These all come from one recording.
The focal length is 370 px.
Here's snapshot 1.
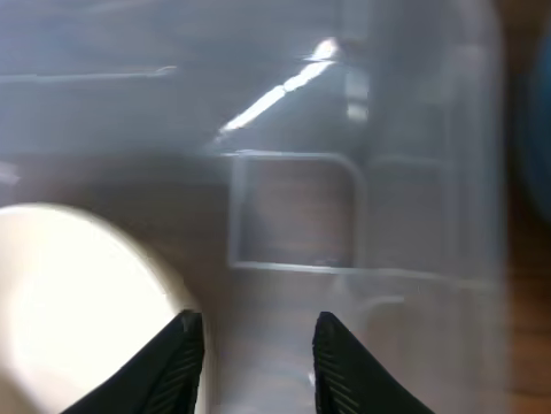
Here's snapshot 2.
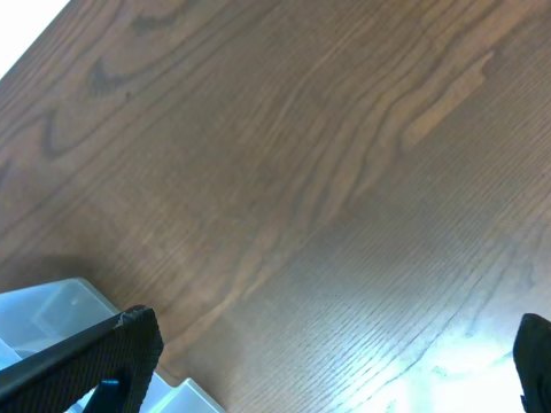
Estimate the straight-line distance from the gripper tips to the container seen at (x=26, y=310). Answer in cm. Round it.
About 35cm from the container seen at (x=26, y=310).
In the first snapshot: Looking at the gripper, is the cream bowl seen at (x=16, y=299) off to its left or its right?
Confirmed: left.
